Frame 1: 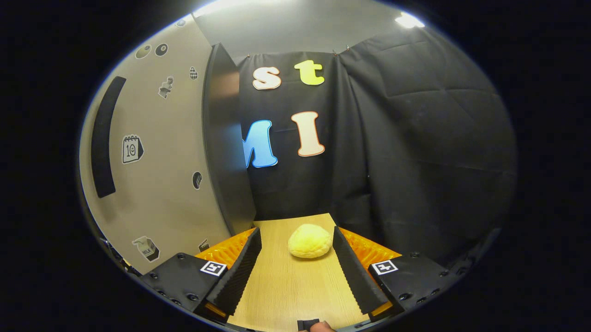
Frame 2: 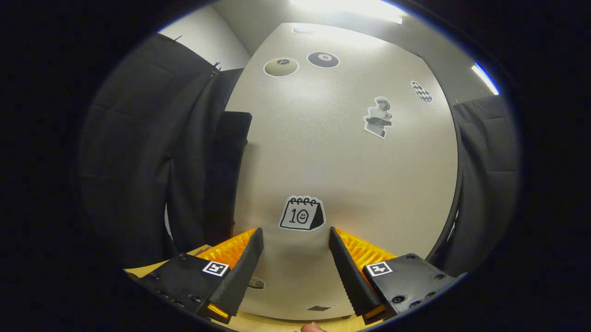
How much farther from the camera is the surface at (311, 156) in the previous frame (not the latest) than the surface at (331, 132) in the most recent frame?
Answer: 68.4 cm
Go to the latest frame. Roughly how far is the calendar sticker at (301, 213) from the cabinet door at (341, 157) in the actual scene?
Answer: about 7.9 cm
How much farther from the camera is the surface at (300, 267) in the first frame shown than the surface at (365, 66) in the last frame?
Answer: 25.3 cm
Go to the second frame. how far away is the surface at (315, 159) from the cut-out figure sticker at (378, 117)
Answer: about 10.4 cm
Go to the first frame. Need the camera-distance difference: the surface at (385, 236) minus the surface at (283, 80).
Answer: about -12.3 cm
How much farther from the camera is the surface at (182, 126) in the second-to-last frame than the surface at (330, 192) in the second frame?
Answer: 8.2 cm
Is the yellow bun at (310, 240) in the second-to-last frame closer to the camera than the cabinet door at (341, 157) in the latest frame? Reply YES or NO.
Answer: NO
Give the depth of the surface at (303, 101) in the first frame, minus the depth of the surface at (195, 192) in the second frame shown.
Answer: 66.3 cm
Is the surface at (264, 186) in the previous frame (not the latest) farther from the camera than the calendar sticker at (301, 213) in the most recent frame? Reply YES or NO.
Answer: YES
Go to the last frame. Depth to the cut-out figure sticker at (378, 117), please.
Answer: about 15.2 cm
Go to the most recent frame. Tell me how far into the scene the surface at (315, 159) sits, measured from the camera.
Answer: about 15.0 cm
